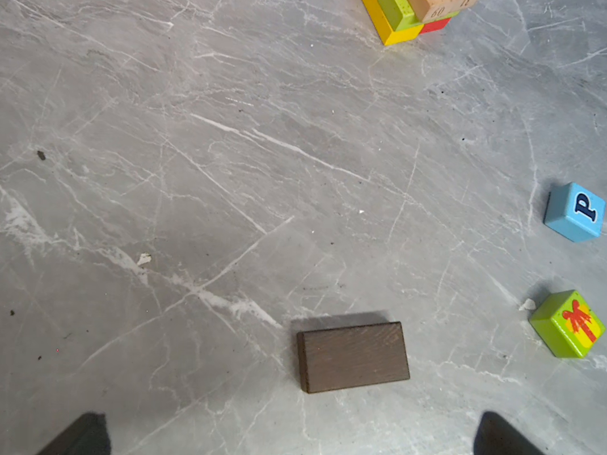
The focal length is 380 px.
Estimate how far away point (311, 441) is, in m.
0.208
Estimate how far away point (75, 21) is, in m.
0.250
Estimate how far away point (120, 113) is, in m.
0.239
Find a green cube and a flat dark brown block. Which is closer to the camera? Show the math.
Green cube: pixel (567, 323), depth ~ 23.7 cm
Flat dark brown block: pixel (352, 356), depth ~ 21.0 cm
Depths: 21.0 < 23.7
Answer: flat dark brown block
